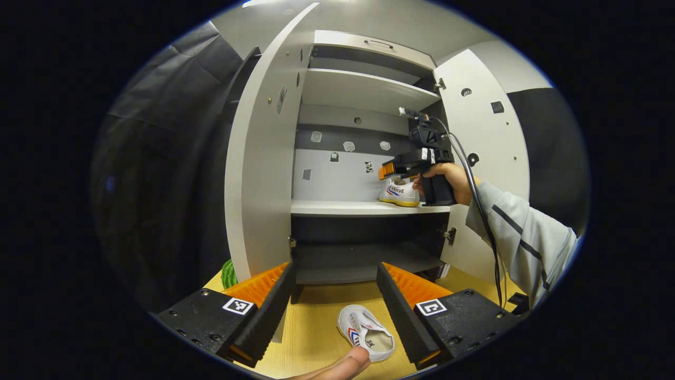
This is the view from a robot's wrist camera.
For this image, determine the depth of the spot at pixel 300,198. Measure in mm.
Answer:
Approximately 628 millimeters.
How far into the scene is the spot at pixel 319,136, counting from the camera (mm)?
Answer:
It's about 613 millimeters away.
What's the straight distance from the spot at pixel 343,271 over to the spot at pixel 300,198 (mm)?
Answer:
The distance is about 351 millimeters.
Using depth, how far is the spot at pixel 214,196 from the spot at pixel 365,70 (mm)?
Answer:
The distance is about 978 millimeters.
